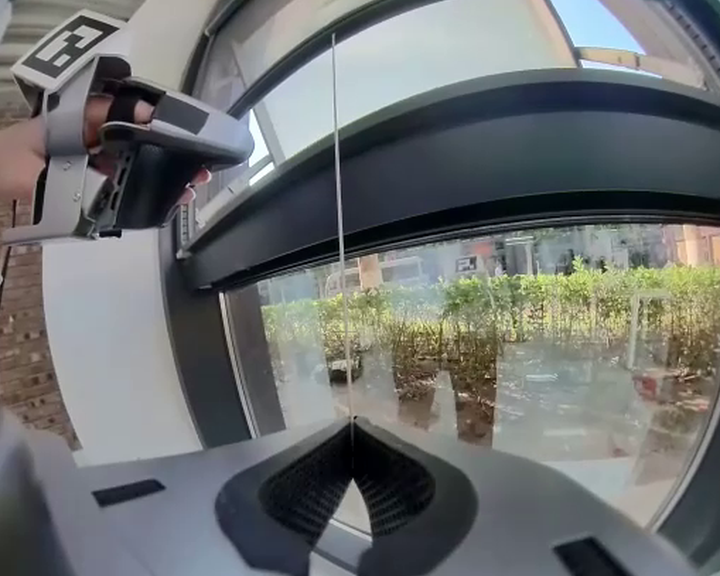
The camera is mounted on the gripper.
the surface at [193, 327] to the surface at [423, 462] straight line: 49 centimeters
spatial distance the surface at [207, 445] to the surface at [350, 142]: 61 centimeters
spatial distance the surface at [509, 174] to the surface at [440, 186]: 5 centimeters
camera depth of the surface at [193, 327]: 38 centimeters
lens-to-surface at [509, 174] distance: 12 centimeters
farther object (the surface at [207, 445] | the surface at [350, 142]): The surface at [207, 445]
